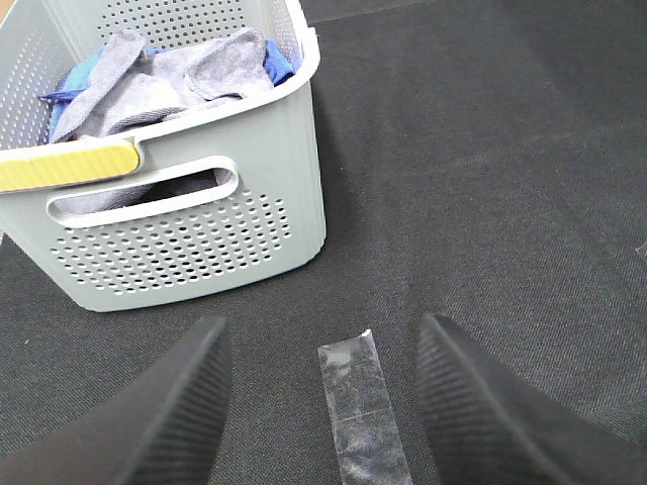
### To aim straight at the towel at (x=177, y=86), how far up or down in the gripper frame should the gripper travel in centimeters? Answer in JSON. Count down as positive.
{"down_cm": -1.9}

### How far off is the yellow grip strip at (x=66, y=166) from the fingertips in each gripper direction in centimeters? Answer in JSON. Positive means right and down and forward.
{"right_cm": -13.9, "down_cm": -0.2, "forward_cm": 17.1}

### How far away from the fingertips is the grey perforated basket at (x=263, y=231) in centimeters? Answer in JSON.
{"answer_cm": 26.9}

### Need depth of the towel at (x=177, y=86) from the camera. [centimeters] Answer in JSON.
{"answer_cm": 51.0}

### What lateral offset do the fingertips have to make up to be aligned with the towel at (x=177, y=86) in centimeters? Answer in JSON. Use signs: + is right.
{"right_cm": -14.1}

